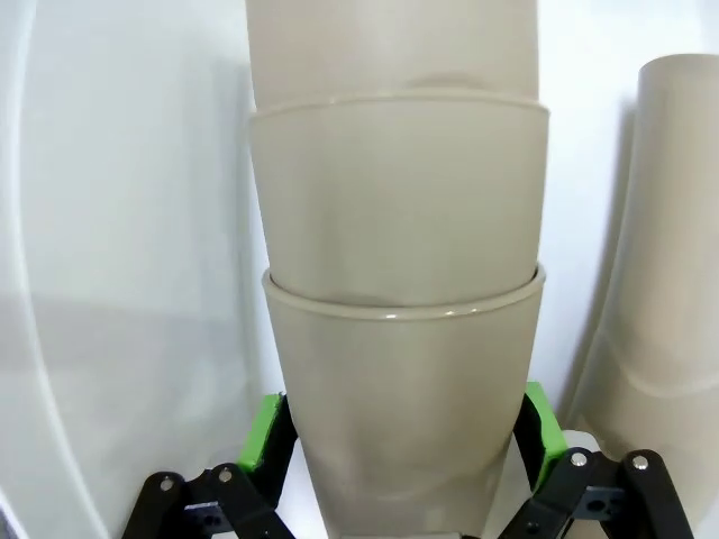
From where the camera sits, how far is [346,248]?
0.075 meters

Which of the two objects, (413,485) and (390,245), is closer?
(390,245)

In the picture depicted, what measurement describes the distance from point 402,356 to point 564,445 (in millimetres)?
55

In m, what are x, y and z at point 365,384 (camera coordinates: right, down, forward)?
(0.001, 0.023, 0.084)

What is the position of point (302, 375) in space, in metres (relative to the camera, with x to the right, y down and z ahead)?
(-0.013, 0.023, 0.093)

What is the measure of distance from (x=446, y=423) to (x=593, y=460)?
0.041m

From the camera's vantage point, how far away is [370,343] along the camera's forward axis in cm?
8.0

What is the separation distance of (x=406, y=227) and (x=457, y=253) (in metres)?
0.011

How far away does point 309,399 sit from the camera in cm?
9.6

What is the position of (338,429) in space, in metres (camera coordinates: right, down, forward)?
(-0.005, 0.037, 0.093)

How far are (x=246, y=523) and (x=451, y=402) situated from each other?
5.3 centimetres

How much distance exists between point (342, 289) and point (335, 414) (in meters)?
0.033

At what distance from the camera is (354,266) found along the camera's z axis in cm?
7.6

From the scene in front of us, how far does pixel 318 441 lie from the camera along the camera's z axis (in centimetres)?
10.0

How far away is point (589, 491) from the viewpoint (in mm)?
78

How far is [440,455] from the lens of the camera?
0.296 ft

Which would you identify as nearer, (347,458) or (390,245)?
(390,245)

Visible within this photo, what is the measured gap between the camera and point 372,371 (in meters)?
0.083

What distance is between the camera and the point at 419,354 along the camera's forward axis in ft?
0.262

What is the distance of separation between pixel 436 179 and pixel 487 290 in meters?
0.026
